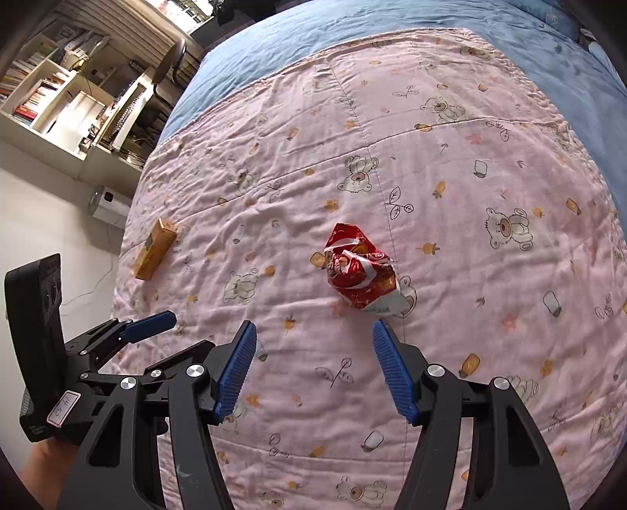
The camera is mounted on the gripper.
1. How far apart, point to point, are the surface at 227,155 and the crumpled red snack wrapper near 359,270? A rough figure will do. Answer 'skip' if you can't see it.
34cm.
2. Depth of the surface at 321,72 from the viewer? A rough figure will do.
36cm.
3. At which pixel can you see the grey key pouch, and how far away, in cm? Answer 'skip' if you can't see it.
skip
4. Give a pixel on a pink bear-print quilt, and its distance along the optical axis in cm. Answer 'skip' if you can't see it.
450,188, 21cm
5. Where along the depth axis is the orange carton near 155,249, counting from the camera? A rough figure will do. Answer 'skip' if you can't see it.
37cm.
